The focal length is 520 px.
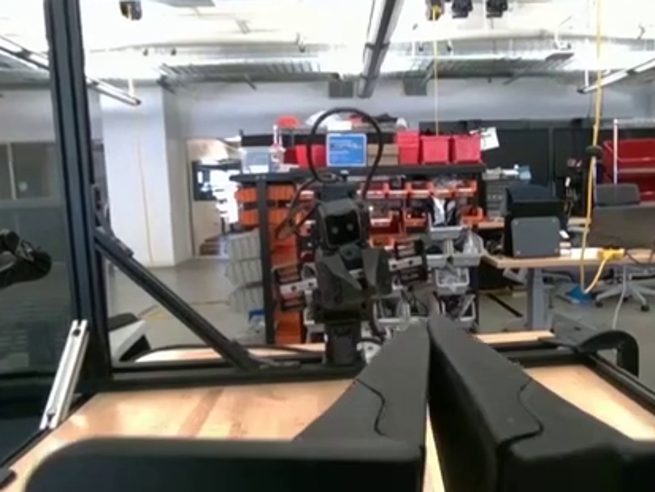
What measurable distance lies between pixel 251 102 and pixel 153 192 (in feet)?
4.153

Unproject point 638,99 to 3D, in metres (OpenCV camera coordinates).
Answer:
(2.935, -1.385, 4.673)

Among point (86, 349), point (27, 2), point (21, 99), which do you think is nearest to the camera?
point (86, 349)

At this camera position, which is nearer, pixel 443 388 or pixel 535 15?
pixel 443 388

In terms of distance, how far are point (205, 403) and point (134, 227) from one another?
15.425 feet

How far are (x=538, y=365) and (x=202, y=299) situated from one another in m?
3.399

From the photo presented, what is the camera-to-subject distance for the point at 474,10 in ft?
13.428

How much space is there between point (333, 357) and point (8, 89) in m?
5.221

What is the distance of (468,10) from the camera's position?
3779 mm

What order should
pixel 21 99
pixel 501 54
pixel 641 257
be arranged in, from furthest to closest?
pixel 21 99 → pixel 501 54 → pixel 641 257

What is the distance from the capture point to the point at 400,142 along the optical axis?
2.164 m

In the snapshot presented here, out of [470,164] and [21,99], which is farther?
[21,99]

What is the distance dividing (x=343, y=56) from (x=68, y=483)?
16.037ft

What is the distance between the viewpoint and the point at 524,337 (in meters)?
0.831

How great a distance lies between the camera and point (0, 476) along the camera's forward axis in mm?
529

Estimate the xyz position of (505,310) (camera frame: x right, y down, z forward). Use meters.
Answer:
(1.234, 0.447, 3.517)

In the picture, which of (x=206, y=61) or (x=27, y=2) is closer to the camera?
(x=27, y=2)

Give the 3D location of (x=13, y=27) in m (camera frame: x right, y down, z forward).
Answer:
(-2.428, -1.692, 4.228)

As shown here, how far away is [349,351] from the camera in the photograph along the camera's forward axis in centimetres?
75.0

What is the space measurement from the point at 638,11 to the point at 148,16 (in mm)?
3870

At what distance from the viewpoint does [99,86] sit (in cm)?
499.7

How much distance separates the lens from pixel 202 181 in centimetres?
508.2

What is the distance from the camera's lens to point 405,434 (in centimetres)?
6.0
